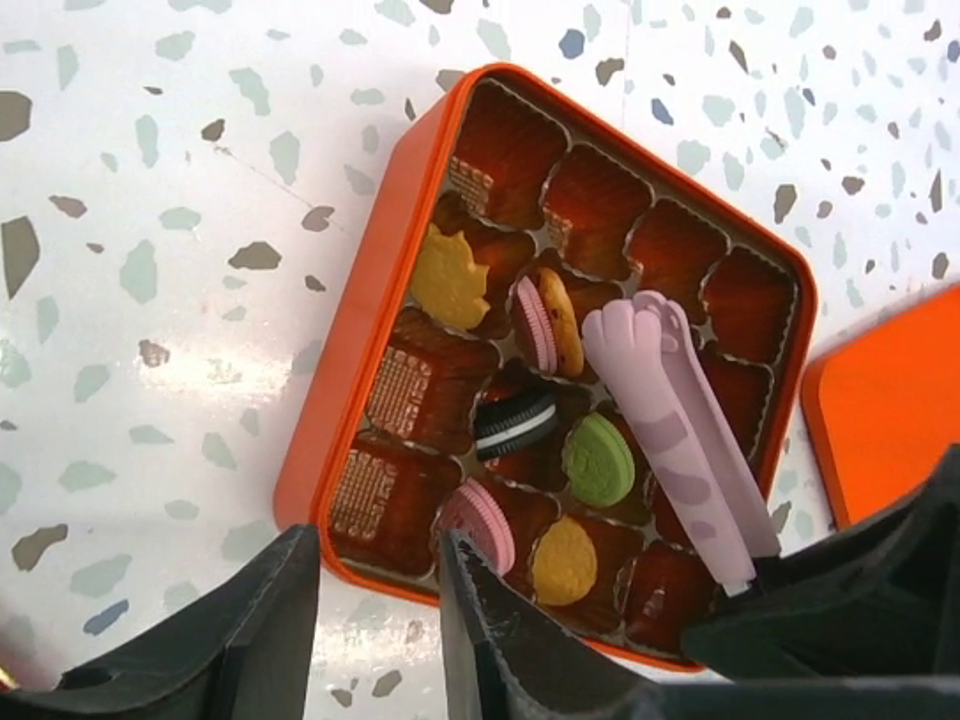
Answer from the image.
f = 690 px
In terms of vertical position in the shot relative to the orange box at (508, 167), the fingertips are further down.
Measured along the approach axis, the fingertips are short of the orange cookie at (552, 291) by 123 millimeters.
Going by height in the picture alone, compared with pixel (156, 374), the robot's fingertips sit lower.
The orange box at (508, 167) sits 168 millimeters from the gripper's fingertips.
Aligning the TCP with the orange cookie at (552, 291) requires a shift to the right.
